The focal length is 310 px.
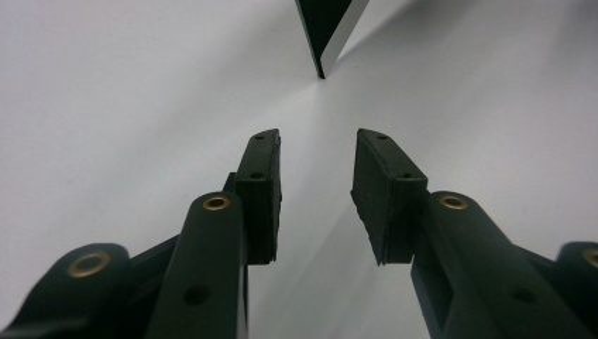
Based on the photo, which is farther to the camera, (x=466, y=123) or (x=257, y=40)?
(x=257, y=40)

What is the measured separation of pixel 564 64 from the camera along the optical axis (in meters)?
0.208

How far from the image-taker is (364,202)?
0.100 metres

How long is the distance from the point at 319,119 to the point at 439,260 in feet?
0.418

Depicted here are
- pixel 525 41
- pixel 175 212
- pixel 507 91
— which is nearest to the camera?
pixel 175 212

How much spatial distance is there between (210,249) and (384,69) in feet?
0.589

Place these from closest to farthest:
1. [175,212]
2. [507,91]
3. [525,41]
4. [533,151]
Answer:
[175,212]
[533,151]
[507,91]
[525,41]

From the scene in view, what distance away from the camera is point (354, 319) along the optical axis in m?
0.129

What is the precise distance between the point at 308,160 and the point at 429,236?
0.101 meters

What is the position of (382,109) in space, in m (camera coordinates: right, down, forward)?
(0.051, -0.037, 0.186)

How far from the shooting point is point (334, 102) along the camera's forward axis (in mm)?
188

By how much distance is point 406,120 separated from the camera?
0.182 metres

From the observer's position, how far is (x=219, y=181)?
0.161m

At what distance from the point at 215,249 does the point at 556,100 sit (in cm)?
22.9

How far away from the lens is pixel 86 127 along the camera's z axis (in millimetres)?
177

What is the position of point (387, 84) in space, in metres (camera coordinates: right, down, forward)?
(0.057, -0.055, 0.196)

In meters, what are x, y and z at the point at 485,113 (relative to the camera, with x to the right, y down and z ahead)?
(0.113, -0.034, 0.185)

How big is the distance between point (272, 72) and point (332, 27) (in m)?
0.049

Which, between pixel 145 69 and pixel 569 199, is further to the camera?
pixel 145 69

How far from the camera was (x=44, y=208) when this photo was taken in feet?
0.499

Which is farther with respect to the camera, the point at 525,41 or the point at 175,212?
the point at 525,41

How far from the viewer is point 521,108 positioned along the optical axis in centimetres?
18.8

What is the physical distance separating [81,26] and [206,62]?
10.6 centimetres
